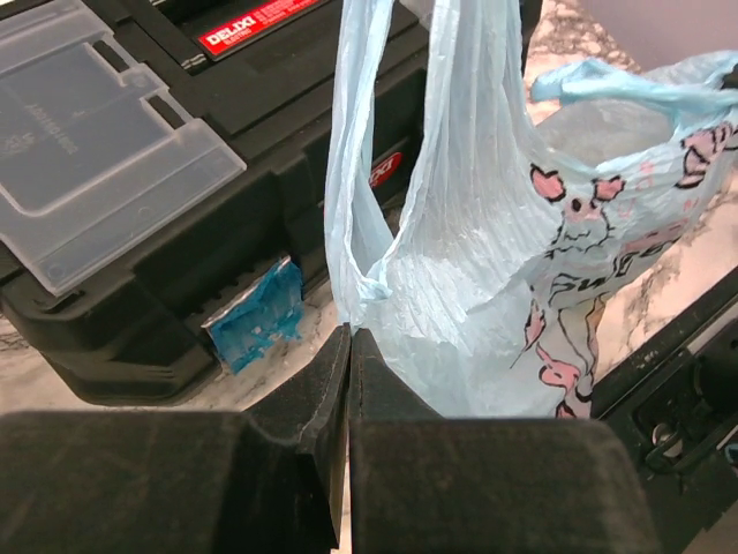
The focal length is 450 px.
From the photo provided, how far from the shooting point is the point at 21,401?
34.5 centimetres

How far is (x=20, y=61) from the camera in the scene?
21.9cm

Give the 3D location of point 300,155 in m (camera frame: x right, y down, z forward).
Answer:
(-0.037, -0.065, 0.231)

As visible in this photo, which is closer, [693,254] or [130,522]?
[130,522]

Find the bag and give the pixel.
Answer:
[484,266]

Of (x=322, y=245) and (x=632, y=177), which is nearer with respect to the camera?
(x=632, y=177)

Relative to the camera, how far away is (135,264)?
0.20 m

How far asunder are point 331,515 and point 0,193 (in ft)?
0.68

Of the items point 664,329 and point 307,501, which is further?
point 664,329

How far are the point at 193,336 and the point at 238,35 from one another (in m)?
0.17

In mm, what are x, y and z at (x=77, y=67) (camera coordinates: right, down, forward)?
(-148, -108, 224)

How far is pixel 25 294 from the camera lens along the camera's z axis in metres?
0.18

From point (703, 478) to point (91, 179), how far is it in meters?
0.54

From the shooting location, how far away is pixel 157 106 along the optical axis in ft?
0.74

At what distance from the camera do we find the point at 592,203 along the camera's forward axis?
236 millimetres

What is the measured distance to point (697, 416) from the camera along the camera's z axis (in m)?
0.44

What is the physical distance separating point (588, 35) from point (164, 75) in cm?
62.7

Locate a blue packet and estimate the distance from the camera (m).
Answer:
(256, 314), 0.274 m

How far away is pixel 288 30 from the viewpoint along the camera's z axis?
259 millimetres
